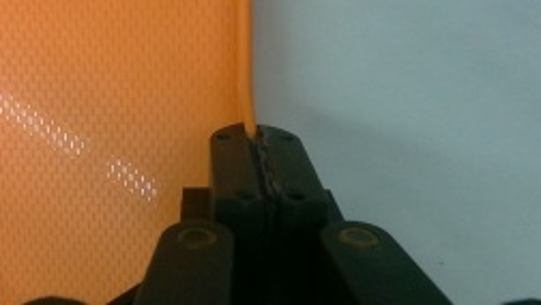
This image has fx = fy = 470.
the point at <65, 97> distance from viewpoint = 8.8 centimeters
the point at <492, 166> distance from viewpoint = 12.3 centimeters
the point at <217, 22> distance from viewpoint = 8.6 centimeters
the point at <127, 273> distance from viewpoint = 9.9 centimeters
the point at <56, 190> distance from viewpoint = 9.1 centimeters
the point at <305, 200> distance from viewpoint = 7.3 centimeters
